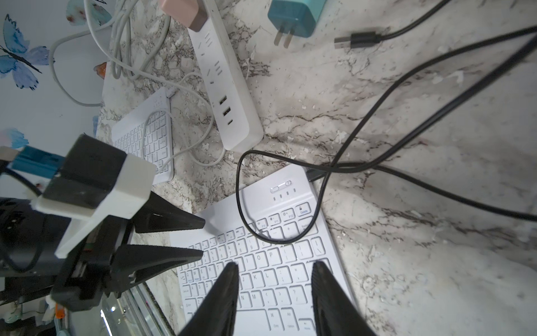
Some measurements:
[request] Say whether the white power strip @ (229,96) is left of the gripper. (yes/no)
[reply] yes
[request] What's the horizontal offset of the teal charger from the tool tip in this view? Round it. Reply in plain English.
[reply] The side offset from the fingertips to the teal charger works out to 2 centimetres to the right.
[request] I'm aiming for the loose black USB plug: left or right from here? Reply in plain English.
[reply] In this image, the loose black USB plug sits on the gripper's right.
[request] What do the fingertips have to move, sideways, up/down and forward/back, to reach the pink adapter? Round it. Reply in plain English.
[reply] Getting the fingertips onto the pink adapter requires moving 10 centimetres to the left, 14 centimetres up and 20 centimetres forward.
[request] How far back from the lens is the loose black USB plug? Round it. Reply in plain English.
[reply] The loose black USB plug sits 15 centimetres from the camera.
